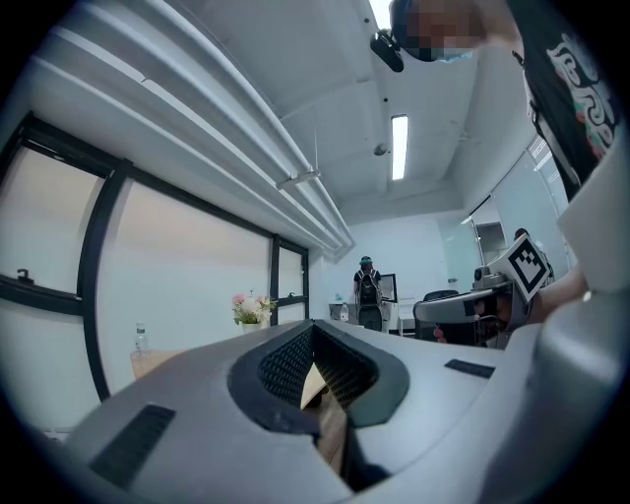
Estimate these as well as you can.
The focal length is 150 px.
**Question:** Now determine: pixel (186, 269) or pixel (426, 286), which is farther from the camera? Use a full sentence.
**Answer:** Between pixel (426, 286) and pixel (186, 269), the one that lies farther from the camera is pixel (426, 286).

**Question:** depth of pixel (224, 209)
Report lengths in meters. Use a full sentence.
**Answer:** Seen from the camera, pixel (224, 209) lies at a depth of 1.27 m.

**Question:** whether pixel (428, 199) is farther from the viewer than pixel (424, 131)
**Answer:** Yes

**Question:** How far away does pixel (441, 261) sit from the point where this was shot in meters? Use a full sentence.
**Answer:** Pixel (441, 261) lies at roughly 2.63 m from the camera.

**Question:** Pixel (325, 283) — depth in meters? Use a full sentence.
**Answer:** The distance between the lens and pixel (325, 283) is 2.69 m.

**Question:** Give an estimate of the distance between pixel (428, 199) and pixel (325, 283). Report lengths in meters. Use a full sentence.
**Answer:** Pixel (325, 283) lies at a distance from pixel (428, 199) of about 3.25 m.

